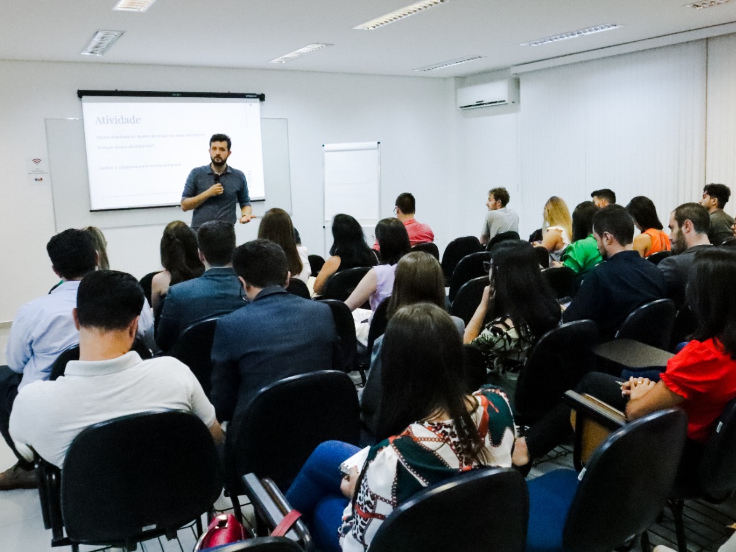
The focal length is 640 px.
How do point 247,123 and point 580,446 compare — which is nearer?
point 580,446

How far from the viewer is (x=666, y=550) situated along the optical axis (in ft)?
6.54

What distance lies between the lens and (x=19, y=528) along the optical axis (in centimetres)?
312

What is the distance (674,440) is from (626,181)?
6767 millimetres

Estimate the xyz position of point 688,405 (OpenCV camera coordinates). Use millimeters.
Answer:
(1127, 454, 2157)

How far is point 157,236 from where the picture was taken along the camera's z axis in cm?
845

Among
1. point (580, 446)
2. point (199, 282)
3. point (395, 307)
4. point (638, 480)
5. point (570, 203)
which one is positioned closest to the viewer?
point (638, 480)

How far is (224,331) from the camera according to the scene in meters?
2.51

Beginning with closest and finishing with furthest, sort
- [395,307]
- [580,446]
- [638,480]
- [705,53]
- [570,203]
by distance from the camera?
[638,480]
[580,446]
[395,307]
[705,53]
[570,203]

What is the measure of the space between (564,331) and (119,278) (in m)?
1.72

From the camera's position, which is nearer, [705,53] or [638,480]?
[638,480]

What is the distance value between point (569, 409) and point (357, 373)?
2.56 meters

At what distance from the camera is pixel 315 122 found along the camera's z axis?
938 centimetres

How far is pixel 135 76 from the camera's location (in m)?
8.11

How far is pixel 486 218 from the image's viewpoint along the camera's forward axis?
716 cm

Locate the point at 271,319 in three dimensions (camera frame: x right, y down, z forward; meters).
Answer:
(-0.38, 0.17, 2.53)

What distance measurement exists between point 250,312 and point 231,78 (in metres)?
6.90

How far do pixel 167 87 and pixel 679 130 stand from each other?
6330 millimetres

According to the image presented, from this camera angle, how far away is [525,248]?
285 cm

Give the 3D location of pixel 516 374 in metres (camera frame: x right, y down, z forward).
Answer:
(0.68, 0.45, 2.87)

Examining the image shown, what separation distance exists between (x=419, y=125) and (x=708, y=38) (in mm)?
4562

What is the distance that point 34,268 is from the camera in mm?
7768

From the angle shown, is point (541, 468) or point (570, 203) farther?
point (570, 203)
